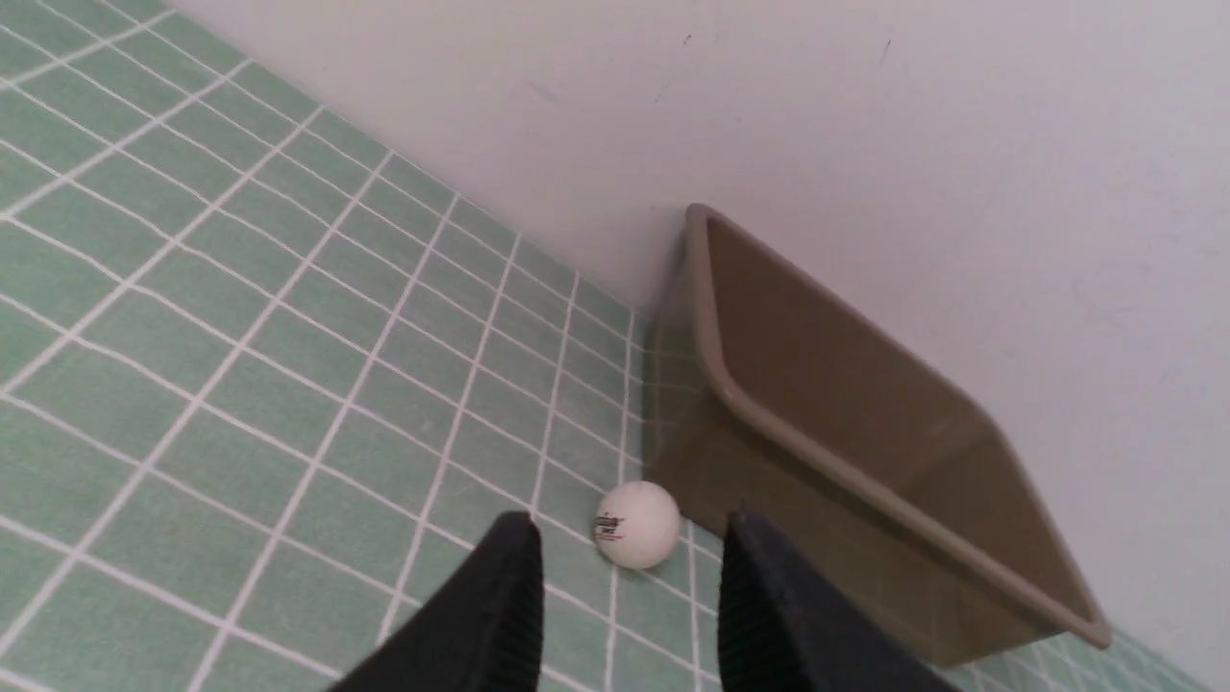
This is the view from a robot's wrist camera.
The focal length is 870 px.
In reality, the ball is 40 mm wide.
